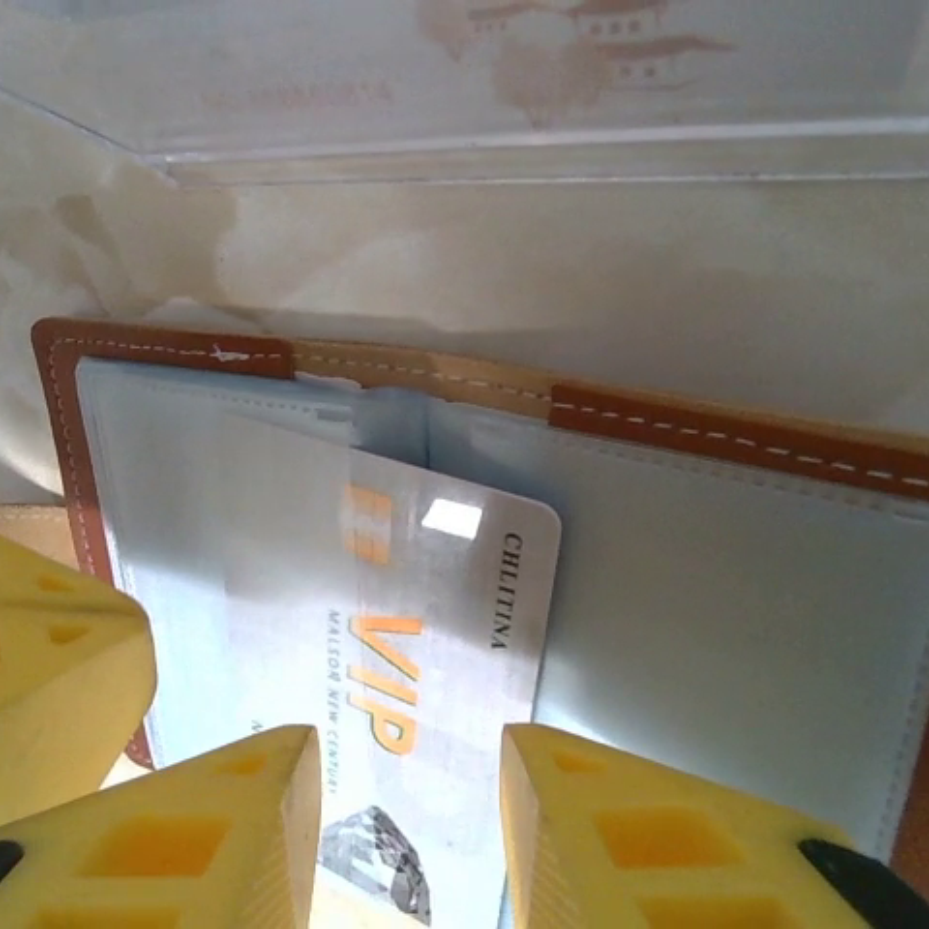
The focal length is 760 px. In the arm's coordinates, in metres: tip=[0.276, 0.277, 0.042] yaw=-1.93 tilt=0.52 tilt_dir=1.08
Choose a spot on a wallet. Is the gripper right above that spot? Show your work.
Wallet: pixel (786, 620)
Where the gripper would land: (476, 677)
Error right in the image ≈ 0.037 m
Error up in the image ≈ 0.020 m
Image right, in the arm's axes = (cos(yaw), sin(yaw)) = (cos(-1.93), sin(-1.93)) = (-0.352, -0.936)
Image up, in the arm's axes = (-sin(yaw), cos(yaw)) = (0.936, -0.352)
Move = error right * image right + error up * image up = 0.037 * (-0.352, -0.936) + 0.020 * (0.936, -0.352) = (0.006, -0.042) m
New position = tip + move = (0.276, 0.277) + (0.006, -0.042) = (0.282, 0.235) m
Distance to move = sqrt(0.006^2 + (-0.042)^2) = 0.042 m
Lined up (within 0.02 m)? 0.042 >= 0.02, so no
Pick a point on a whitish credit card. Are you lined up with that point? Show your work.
Whitish credit card: pixel (382, 624)
Where the gripper would land: (476, 677)
Error right in the image ≈ -0.015 m
Error up in the image ≈ 0.005 m
Image right, in the arm's axes = (cos(yaw), sin(yaw)) = (cos(-1.93), sin(-1.93)) = (-0.352, -0.936)
Image up, in the arm's axes = (-sin(yaw), cos(yaw)) = (0.936, -0.352)
Move = error right * image right + error up * image up = -0.015 * (-0.352, -0.936) + 0.005 * (0.936, -0.352) = (0.010, 0.012) m
New position = tip + move = (0.276, 0.277) + (0.010, 0.012) = (0.286, 0.289) m
Distance to move = sqrt(0.010^2 + 0.012^2) = 0.016 m
Lined up (within 0.02 m)? 0.016 < 0.02, so yes
